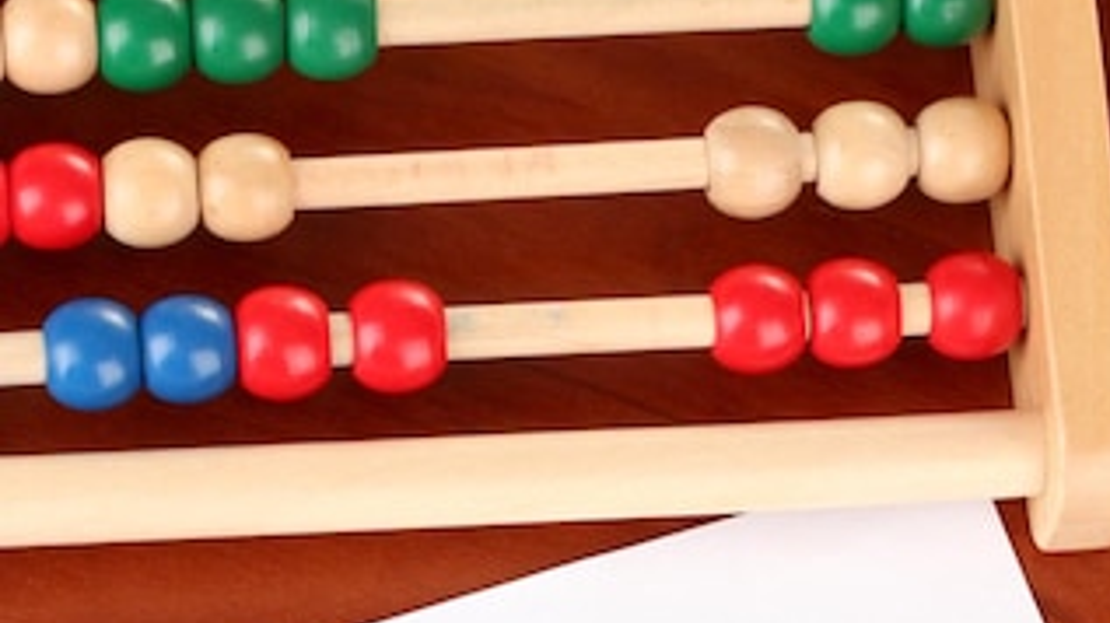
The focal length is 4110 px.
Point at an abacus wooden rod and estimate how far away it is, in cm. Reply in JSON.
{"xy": [509, 173], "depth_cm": 59.3}
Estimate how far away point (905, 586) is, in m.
0.608
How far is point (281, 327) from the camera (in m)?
0.584
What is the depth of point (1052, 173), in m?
0.590
